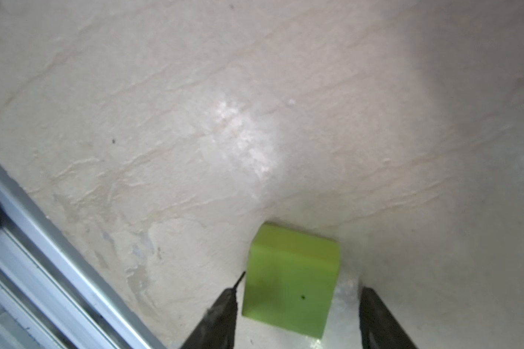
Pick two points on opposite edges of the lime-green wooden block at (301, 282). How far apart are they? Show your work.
Actual span ~ 3.1 cm
Edge pixels: (246, 268), (333, 291)
Span in pixels = sqrt((333 - 246)**2 + (291 - 268)**2) = 90 px
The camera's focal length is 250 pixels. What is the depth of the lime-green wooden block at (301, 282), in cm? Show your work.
Depth = focal length * actual span / span in pixels = 250 * 3.1 / 90 = 8.6 cm
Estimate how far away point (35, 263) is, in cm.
12.4
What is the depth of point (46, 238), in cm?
11.9
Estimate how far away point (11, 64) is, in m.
0.097
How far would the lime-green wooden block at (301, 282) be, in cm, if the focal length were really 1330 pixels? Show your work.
Depth = focal length * actual span / span in pixels = 1330 * 3.1 / 90 = 45.8 cm
